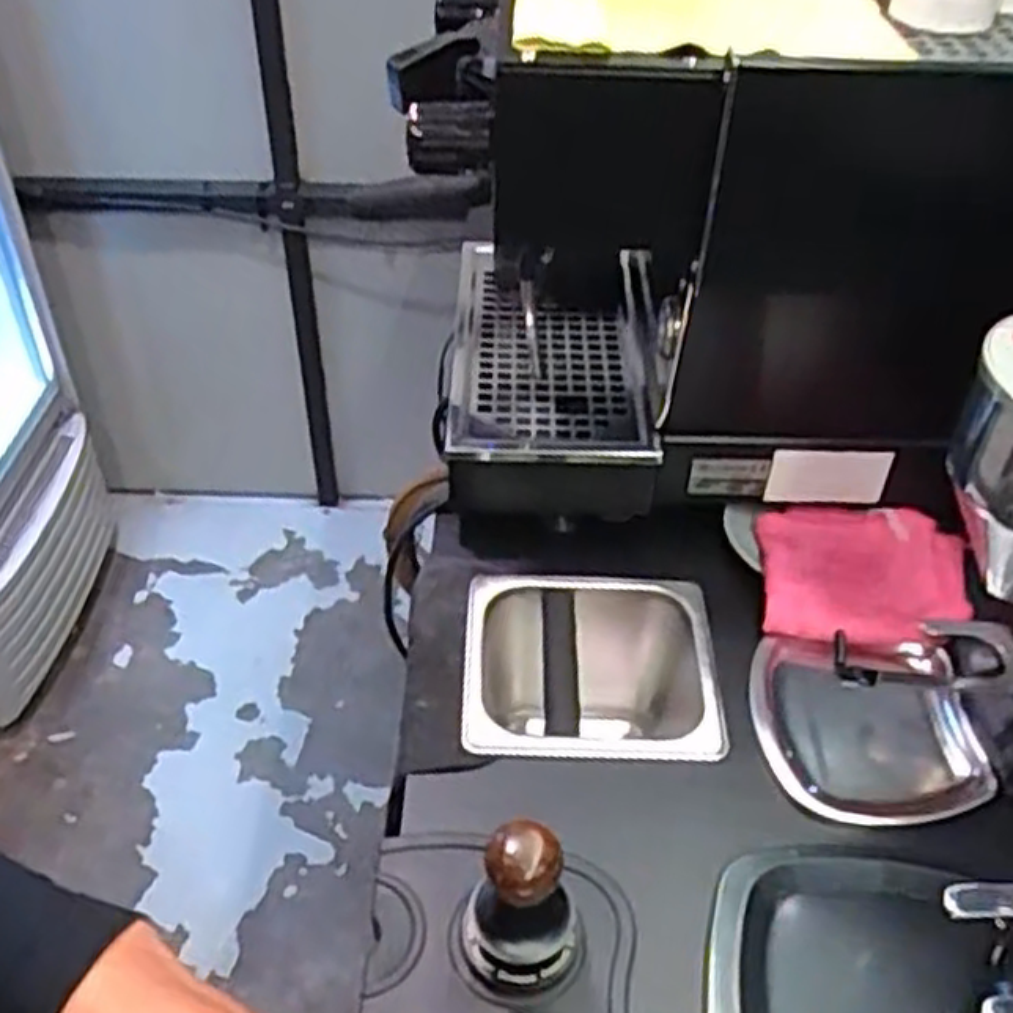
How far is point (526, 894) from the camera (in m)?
0.523
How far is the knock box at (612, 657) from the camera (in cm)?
78.0
